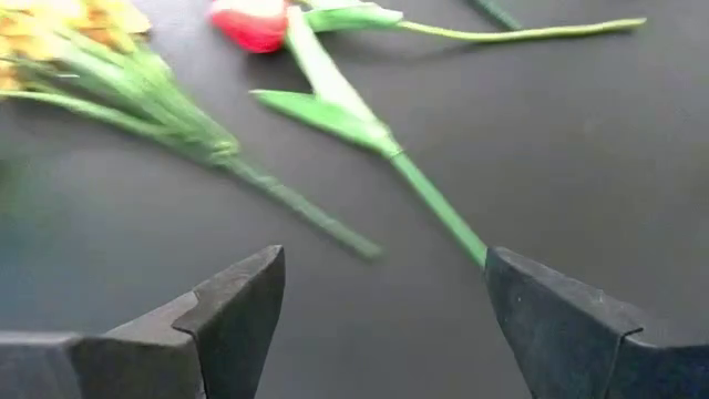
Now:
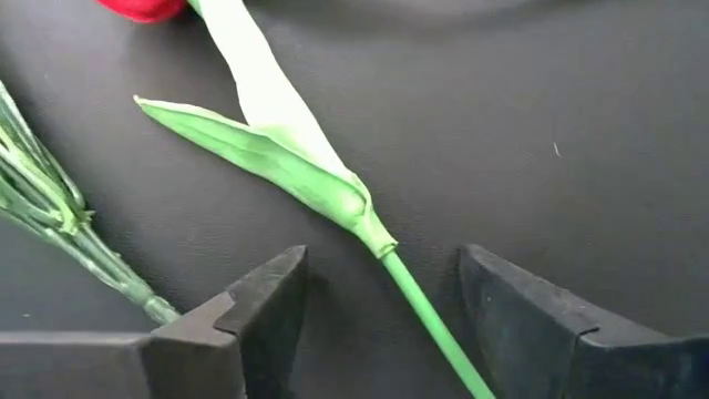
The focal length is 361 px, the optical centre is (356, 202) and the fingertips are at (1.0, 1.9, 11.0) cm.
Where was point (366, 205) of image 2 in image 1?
[385, 132]
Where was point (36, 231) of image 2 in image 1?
[203, 155]
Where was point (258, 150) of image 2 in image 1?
[323, 113]
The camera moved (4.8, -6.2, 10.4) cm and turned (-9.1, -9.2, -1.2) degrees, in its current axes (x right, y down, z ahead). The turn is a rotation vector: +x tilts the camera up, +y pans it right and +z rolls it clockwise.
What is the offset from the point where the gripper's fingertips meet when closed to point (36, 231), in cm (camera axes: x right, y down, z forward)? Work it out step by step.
Same point in image 1: (203, 155)
Lens distortion: small
Corrected for the turn = (203, 155) rotated by (9.1, 9.2, 1.2) degrees = (265, 96)
Shift in x = 265 - 36 = 229 px
Pixels from centre = 265 - 356 = -91 px
Depth = (focal length * move right - pixels from centre * move ahead) / shift = (361 * 4.8 - (-91) * 10.4) / 229 = (1732.8 - (-946.4)) / 229 = 2679.2 / 229 = 11.7 cm
Right of the camera: about -10.6 cm
Down from the camera: about 0.9 cm
Offset = (right, down, depth) - fingertips = (-10.6, 0.9, 11.7) - (1.0, 1.9, 11.0) = (-11.6, -1.0, 0.7) cm
Would closing now pinch that exact spot? no
